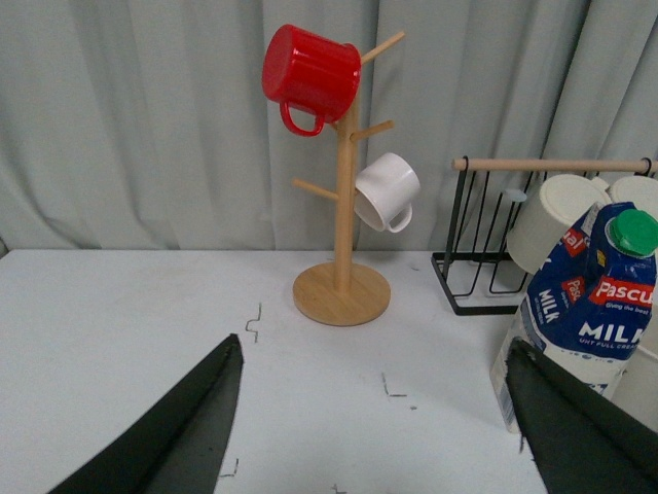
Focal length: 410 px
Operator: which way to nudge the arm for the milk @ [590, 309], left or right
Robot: right
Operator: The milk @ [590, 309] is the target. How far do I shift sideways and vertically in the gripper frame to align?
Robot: 6.6 inches to the right / 4.0 inches down
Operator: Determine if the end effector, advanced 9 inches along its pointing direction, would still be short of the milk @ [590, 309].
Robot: no
